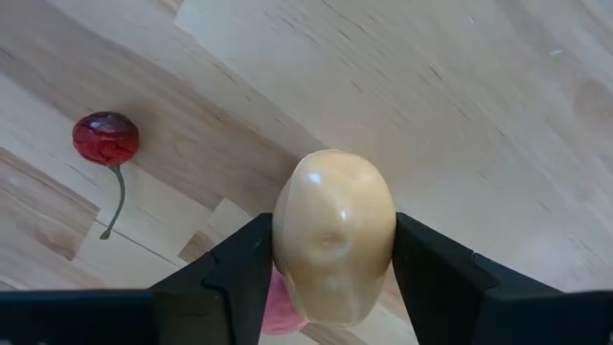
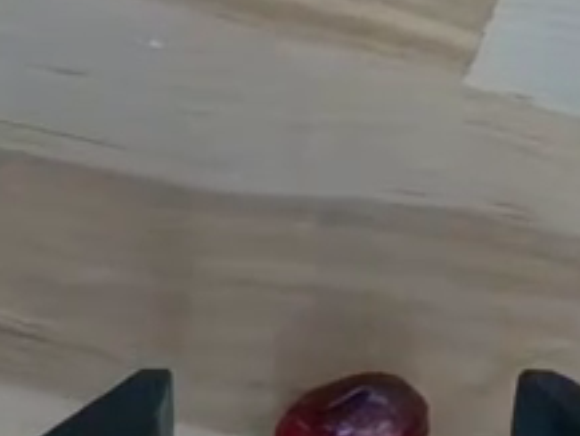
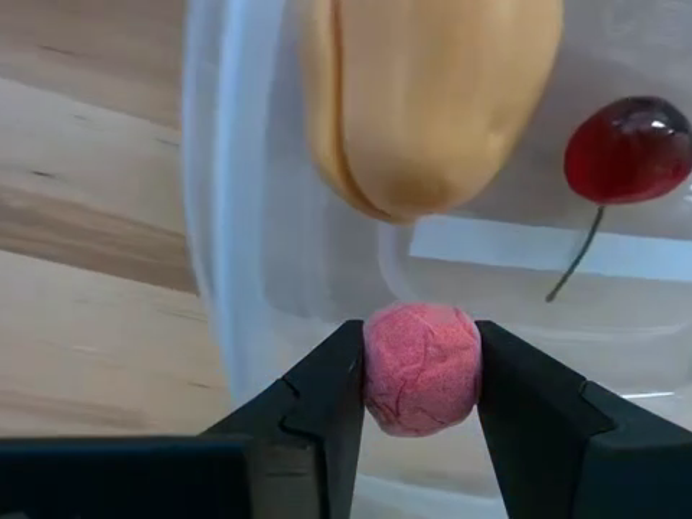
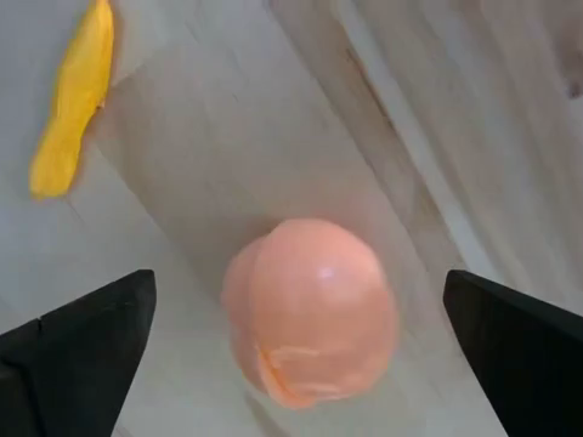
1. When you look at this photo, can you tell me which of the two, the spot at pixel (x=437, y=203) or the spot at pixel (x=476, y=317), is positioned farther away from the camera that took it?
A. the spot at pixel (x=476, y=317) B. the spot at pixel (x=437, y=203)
B
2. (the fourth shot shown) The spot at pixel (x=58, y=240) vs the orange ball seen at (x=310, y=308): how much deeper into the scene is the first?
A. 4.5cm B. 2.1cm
A
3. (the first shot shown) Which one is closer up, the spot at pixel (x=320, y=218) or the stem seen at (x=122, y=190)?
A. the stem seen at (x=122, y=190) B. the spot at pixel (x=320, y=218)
B
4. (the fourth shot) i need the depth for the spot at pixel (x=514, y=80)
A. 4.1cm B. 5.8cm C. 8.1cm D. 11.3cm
D
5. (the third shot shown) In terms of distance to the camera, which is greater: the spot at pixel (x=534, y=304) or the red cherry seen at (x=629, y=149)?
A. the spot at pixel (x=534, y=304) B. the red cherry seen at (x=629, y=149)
A
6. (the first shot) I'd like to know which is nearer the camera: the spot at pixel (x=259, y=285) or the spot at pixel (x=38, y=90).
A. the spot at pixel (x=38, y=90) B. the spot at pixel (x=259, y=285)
B
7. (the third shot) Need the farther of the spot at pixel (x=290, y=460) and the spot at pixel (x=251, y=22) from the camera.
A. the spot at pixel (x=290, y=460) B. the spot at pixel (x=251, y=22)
B
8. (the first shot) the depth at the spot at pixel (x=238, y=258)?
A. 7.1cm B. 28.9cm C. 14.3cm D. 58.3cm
A
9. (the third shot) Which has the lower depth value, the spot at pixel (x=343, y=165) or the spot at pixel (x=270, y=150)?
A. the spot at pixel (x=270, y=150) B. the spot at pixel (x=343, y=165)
B
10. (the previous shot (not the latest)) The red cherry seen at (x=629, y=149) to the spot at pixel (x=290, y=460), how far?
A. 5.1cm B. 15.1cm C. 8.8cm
C
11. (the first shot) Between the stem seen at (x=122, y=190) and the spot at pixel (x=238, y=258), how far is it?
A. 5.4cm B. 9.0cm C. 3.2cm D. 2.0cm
B
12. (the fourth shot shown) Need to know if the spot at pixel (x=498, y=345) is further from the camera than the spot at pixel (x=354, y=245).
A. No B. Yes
A
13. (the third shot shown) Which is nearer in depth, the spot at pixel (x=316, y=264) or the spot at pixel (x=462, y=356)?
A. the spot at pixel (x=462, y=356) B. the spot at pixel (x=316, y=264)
A
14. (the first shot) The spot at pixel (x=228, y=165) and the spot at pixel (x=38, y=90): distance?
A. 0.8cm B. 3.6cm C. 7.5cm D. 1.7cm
C
